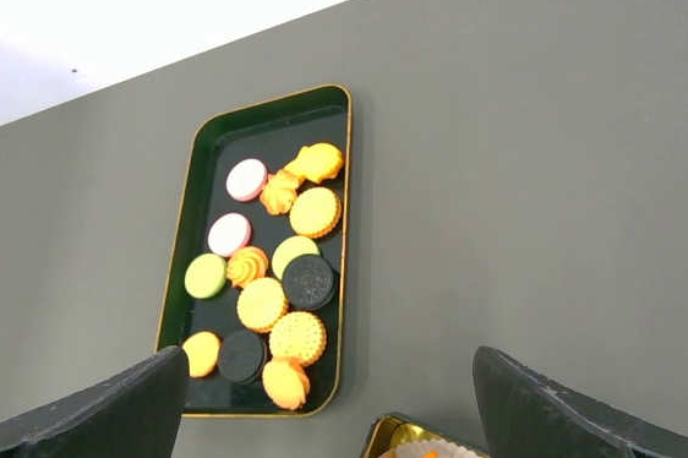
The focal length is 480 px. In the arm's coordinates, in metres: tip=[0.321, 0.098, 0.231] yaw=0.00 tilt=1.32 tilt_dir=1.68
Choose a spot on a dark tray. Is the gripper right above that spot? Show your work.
Dark tray: pixel (272, 130)
Going straight down, the gripper lands at: (443, 434)
Error right in the image ≈ -0.153 m
Error up in the image ≈ 0.317 m
Image right, in the arm's axes = (cos(yaw), sin(yaw)) = (cos(0.00), sin(0.00)) = (1.000, 0.000)
Image up, in the arm's axes = (-sin(yaw), cos(yaw)) = (0.000, 1.000)
Move = error right × image right + error up × image up = -0.153 × (1.000, 0.000) + 0.317 × (0.000, 1.000) = (-0.153, 0.317) m
Goal = tip + move = (0.321, 0.098) + (-0.153, 0.317) = (0.168, 0.415) m
Length of the move = √((-0.153)² + 0.317²) = 0.352 m
Lined up (within 0.02 m)? 0.352 ≥ 0.02, so no
